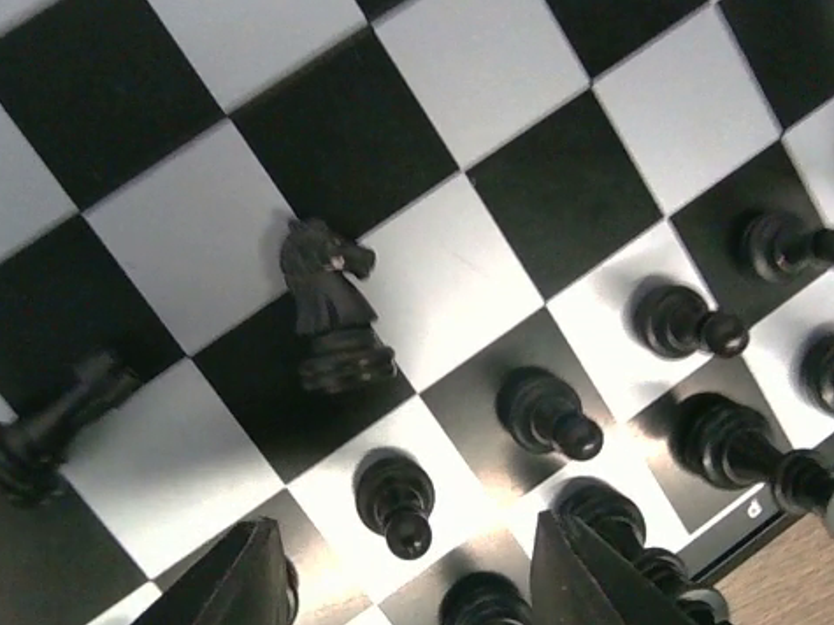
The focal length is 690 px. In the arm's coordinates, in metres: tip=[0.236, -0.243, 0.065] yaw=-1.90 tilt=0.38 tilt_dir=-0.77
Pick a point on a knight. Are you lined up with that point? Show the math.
Knight: pixel (329, 313)
Going straight down, the gripper lands at: (375, 469)
Gap right in the image ≈ -0.008 m
Gap up in the image ≈ 0.031 m
Image right, in the arm's axes = (cos(yaw), sin(yaw)) = (cos(-1.90), sin(-1.90)) = (-0.323, -0.946)
Image up, in the arm's axes = (-sin(yaw), cos(yaw)) = (0.946, -0.323)
Move = gap right × image right + gap up × image up = -0.008 × (-0.323, -0.946) + 0.031 × (0.946, -0.323) = (0.032, -0.002) m
New position = tip + move = (0.236, -0.243) + (0.032, -0.002) = (0.268, -0.245) m
Length of the move = √(0.032² + (-0.002)²) = 0.032 m
Lined up (within 0.02 m)? 0.032 ≥ 0.02, so no
